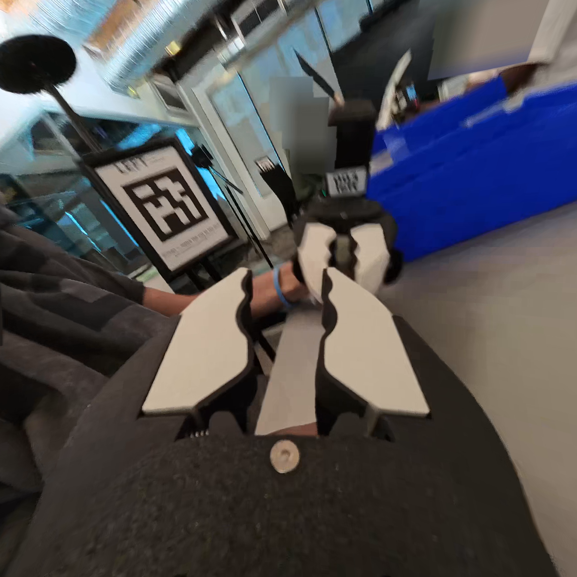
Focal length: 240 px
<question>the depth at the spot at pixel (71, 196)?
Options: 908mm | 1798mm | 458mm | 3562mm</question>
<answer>3562mm</answer>
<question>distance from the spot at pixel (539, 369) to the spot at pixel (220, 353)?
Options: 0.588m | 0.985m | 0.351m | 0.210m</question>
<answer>0.210m</answer>
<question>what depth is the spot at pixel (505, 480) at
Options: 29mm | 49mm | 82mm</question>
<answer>49mm</answer>
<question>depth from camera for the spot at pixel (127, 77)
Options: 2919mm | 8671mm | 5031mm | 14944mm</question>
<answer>2919mm</answer>
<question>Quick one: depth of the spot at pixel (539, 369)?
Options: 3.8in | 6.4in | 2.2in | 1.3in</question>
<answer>6.4in</answer>
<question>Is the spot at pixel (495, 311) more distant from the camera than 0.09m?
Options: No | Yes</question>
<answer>Yes</answer>
